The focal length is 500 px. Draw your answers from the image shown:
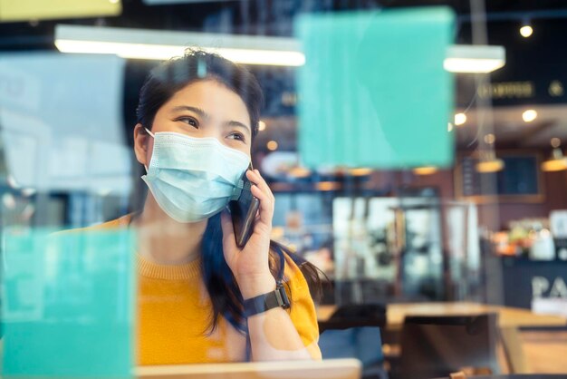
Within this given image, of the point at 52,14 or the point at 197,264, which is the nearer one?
the point at 197,264

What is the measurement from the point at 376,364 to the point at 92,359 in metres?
0.94

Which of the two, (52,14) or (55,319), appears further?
(52,14)

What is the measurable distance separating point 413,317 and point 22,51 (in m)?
2.67

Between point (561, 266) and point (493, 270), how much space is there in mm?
856

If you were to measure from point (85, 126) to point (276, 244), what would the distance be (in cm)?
158

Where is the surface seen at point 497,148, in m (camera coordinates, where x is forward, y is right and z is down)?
(9.00, 3.84, -0.74)

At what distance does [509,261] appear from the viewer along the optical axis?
7.04 meters

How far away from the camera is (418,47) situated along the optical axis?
3518 mm

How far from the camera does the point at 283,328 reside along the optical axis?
1278 mm

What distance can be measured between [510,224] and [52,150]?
8.27 m

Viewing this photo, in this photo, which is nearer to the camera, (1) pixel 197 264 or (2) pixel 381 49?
(1) pixel 197 264

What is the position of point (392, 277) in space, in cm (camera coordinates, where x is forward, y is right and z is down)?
(737, 160, 129)

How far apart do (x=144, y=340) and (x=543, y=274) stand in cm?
674

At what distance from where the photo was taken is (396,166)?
487 centimetres

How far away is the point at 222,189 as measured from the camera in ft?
4.23

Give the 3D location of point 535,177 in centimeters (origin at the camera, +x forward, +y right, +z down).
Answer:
(932, 468, -23)

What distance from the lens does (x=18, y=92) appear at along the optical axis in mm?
2656

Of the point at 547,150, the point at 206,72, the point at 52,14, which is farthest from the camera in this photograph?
the point at 547,150

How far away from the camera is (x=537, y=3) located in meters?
3.79

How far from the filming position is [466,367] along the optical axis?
2.54 m

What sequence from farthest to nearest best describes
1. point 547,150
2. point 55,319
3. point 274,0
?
point 547,150, point 274,0, point 55,319

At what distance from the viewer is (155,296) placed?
1.34m
